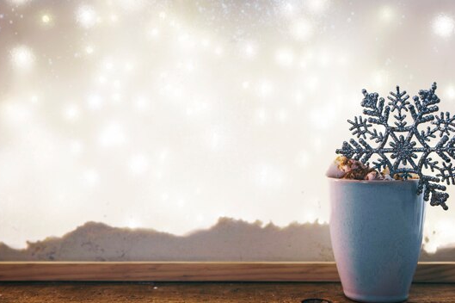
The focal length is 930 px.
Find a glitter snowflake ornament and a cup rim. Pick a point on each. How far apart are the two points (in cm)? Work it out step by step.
Glitter snowflake ornament: pixel (410, 141), depth ≈ 76.8 cm
Cup rim: pixel (373, 181), depth ≈ 71.0 cm
Difference in the image plane ≈ 5.2 cm
Depth difference = 76.8 − 71.0 = 5.8 cm
Total distance = √(difference in the image plane² + depth difference²) = √(5.2² + 5.8²) = 7.8 cm
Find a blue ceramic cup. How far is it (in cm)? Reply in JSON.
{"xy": [376, 237], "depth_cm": 71.4}
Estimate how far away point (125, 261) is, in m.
0.831
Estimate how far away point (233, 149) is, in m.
0.822
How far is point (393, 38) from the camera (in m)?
0.811
